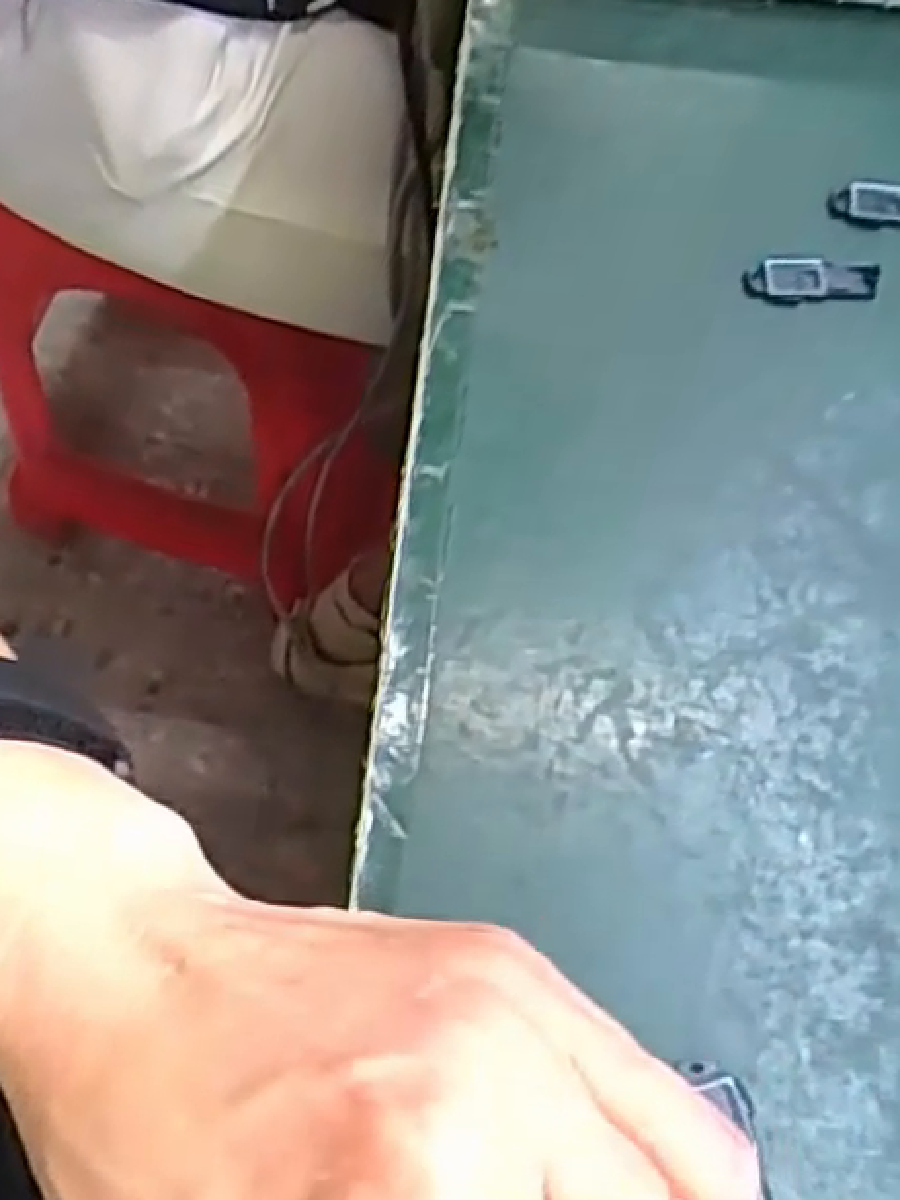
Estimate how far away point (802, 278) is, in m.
0.384
